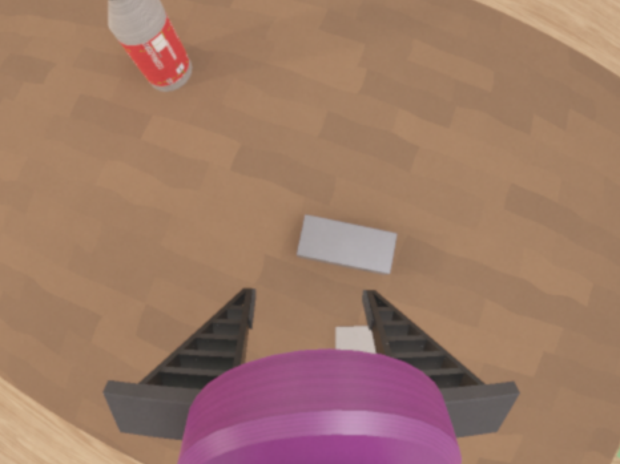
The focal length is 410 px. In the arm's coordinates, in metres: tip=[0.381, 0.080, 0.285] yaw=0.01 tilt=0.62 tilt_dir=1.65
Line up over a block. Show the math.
Block: at (346, 245)
Where the gripper would land if lowered straight down: (306, 290)
Error right in the picture ~ 0.039 m
Error up in the picture ~ 0.046 m
Picture right, in the arm's axes = (cos(yaw), sin(yaw)) = (cos(0.01), sin(0.01)) = (1.000, 0.010)
Picture up, in the arm's axes = (-sin(yaw), cos(yaw)) = (-0.010, 1.000)
Move = error right * picture right + error up * picture up = 0.039 * (1.000, 0.010) + 0.046 * (-0.010, 1.000) = (0.039, 0.046) m
New position = tip + move = (0.381, 0.080) + (0.039, 0.046) = (0.420, 0.126) m
Length of the move = sqrt(0.039**2 + 0.046**2) = 0.060 m
Already lined up (within 0.02 m)? 0.060 >= 0.02, so no
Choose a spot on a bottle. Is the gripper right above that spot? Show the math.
Bottle: at (145, 31)
Where the gripper would land if lowered straight down: (306, 290)
Error right in the picture ~ -0.157 m
Error up in the picture ~ 0.243 m
Picture right, in the arm's axes = (cos(yaw), sin(yaw)) = (cos(0.01), sin(0.01)) = (1.000, 0.010)
Picture up, in the arm's axes = (-sin(yaw), cos(yaw)) = (-0.010, 1.000)
Move = error right * picture right + error up * picture up = -0.157 * (1.000, 0.010) + 0.243 * (-0.010, 1.000) = (-0.159, 0.241) m
New position = tip + move = (0.381, 0.080) + (-0.159, 0.241) = (0.222, 0.321) m
Length of the move = sqrt((-0.159)**2 + 0.241**2) = 0.289 m
Lined up (within 0.02 m)? 0.289 >= 0.02, so no
